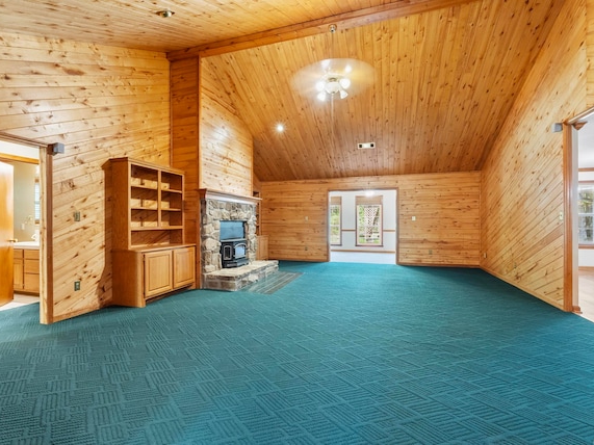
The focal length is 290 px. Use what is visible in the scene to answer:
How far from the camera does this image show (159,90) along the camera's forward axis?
4968 mm

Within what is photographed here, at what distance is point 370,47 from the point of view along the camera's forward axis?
4870 mm

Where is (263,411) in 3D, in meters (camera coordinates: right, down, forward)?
(-0.21, 1.19, 1.84)

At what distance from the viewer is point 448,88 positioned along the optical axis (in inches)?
217

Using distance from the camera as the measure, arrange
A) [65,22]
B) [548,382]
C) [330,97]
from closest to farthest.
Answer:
1. [548,382]
2. [65,22]
3. [330,97]

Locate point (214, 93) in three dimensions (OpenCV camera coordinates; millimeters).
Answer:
(-1611, -2525, 5648)

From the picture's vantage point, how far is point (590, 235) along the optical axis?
7.52m

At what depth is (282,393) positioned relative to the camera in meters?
2.04

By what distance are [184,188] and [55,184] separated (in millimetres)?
1960

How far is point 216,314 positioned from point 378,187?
628 cm

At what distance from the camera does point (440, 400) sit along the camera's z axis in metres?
1.99

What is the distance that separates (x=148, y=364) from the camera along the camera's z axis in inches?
95.4

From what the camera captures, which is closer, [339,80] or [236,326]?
[236,326]

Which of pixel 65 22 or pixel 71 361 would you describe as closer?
pixel 71 361

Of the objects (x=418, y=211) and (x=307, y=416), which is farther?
(x=418, y=211)

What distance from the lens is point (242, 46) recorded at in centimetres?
483

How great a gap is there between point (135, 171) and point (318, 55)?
3604 mm

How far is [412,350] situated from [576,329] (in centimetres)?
212

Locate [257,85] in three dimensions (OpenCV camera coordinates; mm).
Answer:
(-809, -2762, 5880)

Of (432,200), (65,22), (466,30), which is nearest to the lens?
(65,22)

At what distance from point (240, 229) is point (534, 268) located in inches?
213

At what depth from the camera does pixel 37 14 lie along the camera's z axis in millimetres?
2902

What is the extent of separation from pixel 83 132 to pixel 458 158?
774cm
